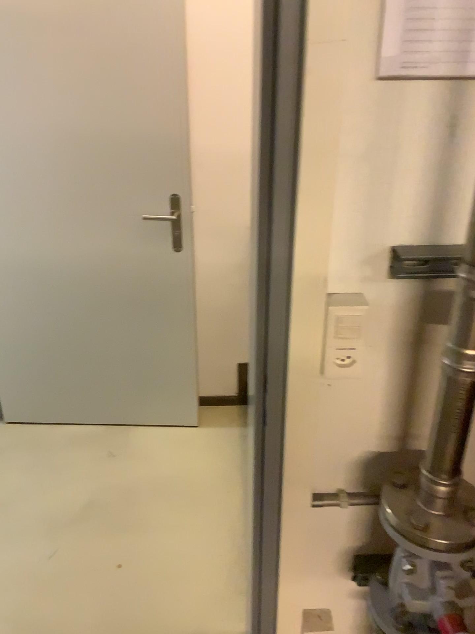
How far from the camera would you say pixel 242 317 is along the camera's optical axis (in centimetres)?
244

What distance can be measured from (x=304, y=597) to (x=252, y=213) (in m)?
1.07

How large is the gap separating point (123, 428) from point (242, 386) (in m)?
0.59

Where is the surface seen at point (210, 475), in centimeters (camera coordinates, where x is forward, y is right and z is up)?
(217, -11, -68)

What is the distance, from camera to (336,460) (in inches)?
40.8

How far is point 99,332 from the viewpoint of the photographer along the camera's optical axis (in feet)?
7.51

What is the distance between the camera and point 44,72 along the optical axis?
1861 mm

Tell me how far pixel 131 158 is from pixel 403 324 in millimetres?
1392

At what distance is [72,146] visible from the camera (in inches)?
77.2

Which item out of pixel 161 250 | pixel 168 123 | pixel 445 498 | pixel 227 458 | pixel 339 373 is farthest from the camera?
pixel 227 458

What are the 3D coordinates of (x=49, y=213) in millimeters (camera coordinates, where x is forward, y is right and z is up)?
(2076, -736, 382)

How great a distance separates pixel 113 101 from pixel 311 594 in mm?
1667

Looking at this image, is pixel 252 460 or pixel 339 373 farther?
pixel 252 460

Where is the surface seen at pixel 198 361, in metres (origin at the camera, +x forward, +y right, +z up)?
(2.49, -0.18, -0.24)

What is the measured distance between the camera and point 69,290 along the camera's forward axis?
87.1 inches

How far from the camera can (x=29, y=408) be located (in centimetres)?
247

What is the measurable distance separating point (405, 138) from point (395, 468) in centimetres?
63

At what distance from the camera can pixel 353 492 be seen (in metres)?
1.07

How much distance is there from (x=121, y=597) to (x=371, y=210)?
4.81ft

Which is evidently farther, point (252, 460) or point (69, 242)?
point (69, 242)

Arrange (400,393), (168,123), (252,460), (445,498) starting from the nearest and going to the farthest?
(445,498) → (400,393) → (252,460) → (168,123)

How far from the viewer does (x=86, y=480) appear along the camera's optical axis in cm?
213

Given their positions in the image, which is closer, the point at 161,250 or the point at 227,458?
the point at 161,250
